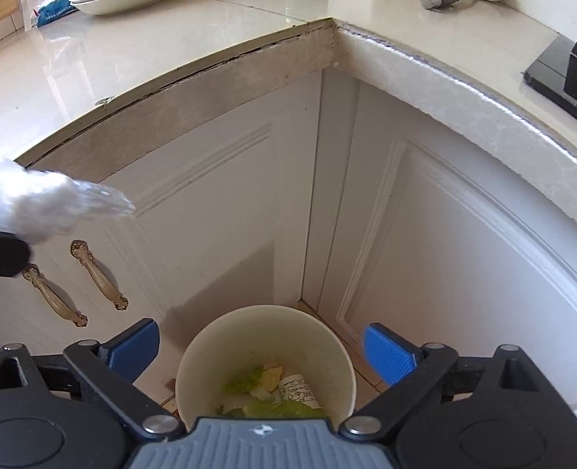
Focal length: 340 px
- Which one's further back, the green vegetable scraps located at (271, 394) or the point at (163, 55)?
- the green vegetable scraps located at (271, 394)
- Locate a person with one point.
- This photo doesn't show any person.
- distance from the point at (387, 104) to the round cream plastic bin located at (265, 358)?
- 0.503 m
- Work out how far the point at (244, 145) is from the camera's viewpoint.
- 0.393 m
